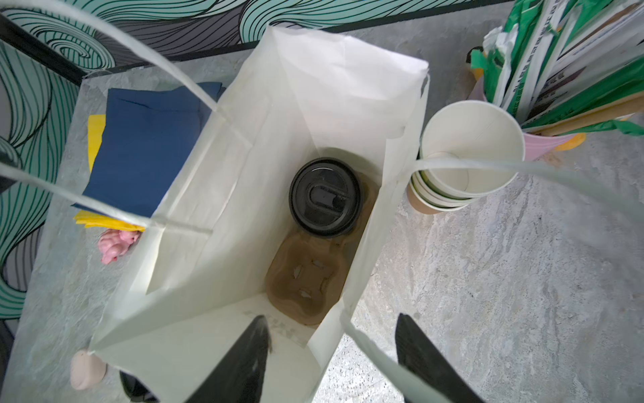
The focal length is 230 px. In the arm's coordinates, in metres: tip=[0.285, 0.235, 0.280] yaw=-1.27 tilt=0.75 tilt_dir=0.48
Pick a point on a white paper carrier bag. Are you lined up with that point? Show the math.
White paper carrier bag: pixel (215, 181)
Where the gripper would land, going straight down: (357, 281)
Offset right in the picture: about -0.088 m
Offset up in the picture: about 0.078 m
Picture right, in the arm's axes = (cos(yaw), sin(yaw)) = (cos(-1.27), sin(-1.27)) = (0.296, -0.955)
Picture up, in the arm's axes = (-sin(yaw), cos(yaw)) = (0.955, 0.296)
Move = offset right * picture right + offset up * picture up = -0.088 * (0.296, -0.955) + 0.078 * (0.955, 0.296) = (0.048, 0.107) m
Target = tip + move = (0.285, 0.235) + (0.048, 0.107) = (0.333, 0.342) m
Length of the move = sqrt(0.048^2 + 0.107^2) = 0.117 m
Lined up (within 0.02 m)? 0.117 >= 0.02, so no
